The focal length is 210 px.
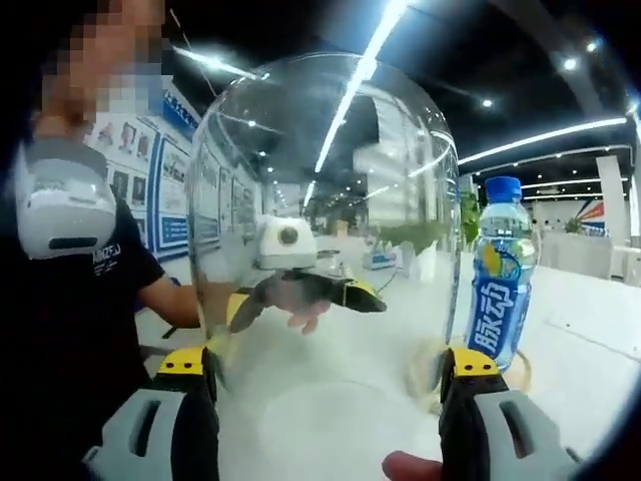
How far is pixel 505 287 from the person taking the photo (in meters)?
0.137

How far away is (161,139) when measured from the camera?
1356 mm

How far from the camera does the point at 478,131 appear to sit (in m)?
2.632

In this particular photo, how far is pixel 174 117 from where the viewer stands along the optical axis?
58.44 inches

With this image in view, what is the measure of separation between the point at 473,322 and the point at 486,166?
5.382m

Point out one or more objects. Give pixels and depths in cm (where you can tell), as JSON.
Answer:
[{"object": "dark shirt", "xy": [70, 331]}, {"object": "white tabletop", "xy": [581, 371]}, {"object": "bottle", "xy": [501, 286], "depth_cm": 14.1}]

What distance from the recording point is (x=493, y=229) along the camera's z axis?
0.150 metres

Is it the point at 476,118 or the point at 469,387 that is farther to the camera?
the point at 476,118

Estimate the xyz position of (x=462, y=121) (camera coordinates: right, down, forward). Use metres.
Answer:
(2.197, -2.062, 2.533)

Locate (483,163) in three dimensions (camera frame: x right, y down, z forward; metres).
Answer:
(3.519, -1.893, 3.624)

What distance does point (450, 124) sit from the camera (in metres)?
2.721

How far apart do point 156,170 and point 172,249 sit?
2.675 feet

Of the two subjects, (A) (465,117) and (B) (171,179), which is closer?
(B) (171,179)

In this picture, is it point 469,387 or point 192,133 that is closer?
point 469,387

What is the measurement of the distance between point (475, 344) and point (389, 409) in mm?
109

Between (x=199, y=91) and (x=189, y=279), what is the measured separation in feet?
7.813

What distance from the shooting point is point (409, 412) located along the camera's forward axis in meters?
0.149

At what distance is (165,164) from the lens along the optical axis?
151.2 centimetres
